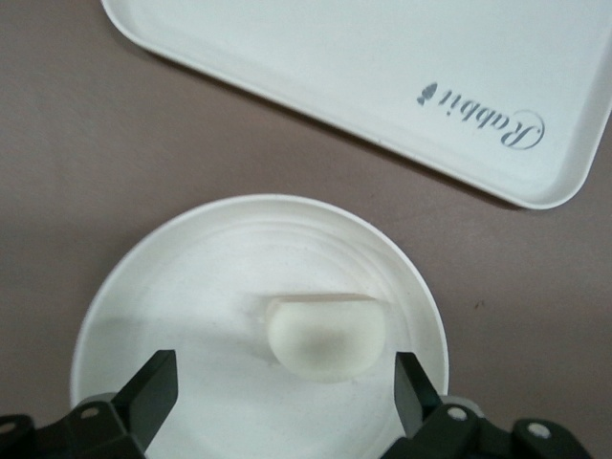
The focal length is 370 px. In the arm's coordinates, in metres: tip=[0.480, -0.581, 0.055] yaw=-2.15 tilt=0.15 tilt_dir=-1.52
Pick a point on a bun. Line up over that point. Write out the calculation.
Bun: at (325, 335)
Where the gripper would land: (283, 356)
Gap right in the image ≈ 0.022 m
Gap up in the image ≈ 0.010 m
Image right, in the arm's axes = (cos(yaw), sin(yaw)) = (cos(-2.15), sin(-2.15)) = (-0.547, -0.837)
Image up, in the arm's axes = (-sin(yaw), cos(yaw)) = (0.837, -0.547)
Move = gap right × image right + gap up × image up = 0.022 × (-0.547, -0.837) + 0.010 × (0.837, -0.547) = (-0.004, -0.024) m
Target = tip + move = (0.480, -0.581) + (-0.004, -0.024) = (0.476, -0.605) m
Distance to move = √((-0.004)² + (-0.024)²) = 0.024 m
Lined up before moving (within 0.02 m)? 0.024 ≥ 0.02, so no
